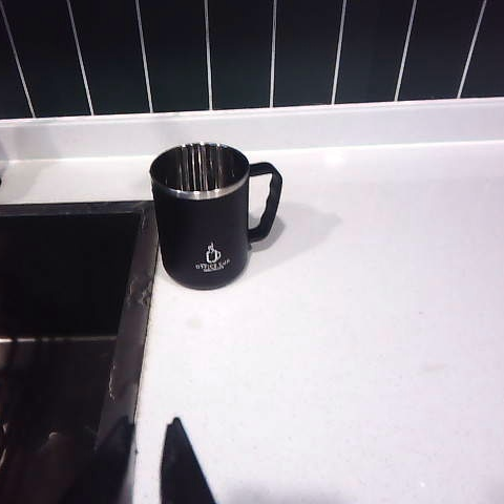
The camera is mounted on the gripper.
### left or right to line up w/ the handle at [258, 233]? Use a full sentence.
To reach the handle at [258, 233], the hand has to go right.

### Determine the axial distance between the fingertips and the handle at [258, 233]. Use a full sentence.
In the gripper's forward direction, the gap from the tips to the handle at [258, 233] measures 0.338 metres.

### Euclidean distance, fingertips → the black mug at [200, 179]? Reply in plain English.
Straight-line range from the fingertips to the black mug at [200, 179]: 0.366 metres.

